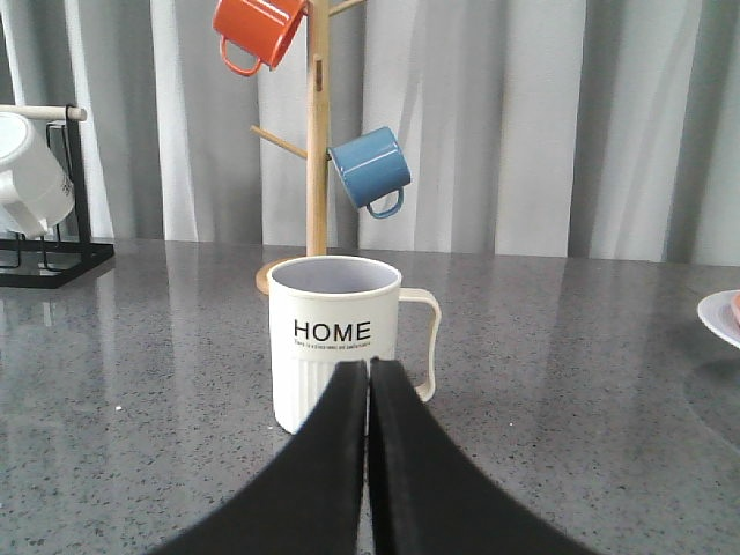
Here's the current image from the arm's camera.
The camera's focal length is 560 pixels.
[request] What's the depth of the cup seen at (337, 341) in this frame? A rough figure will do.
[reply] 12 inches
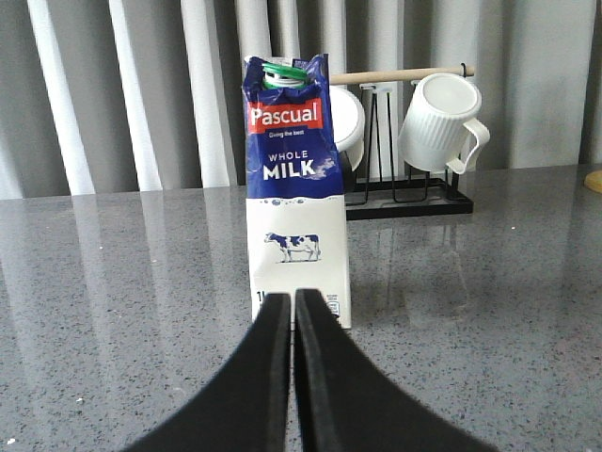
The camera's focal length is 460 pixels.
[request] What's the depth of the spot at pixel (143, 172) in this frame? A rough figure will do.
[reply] 31 inches
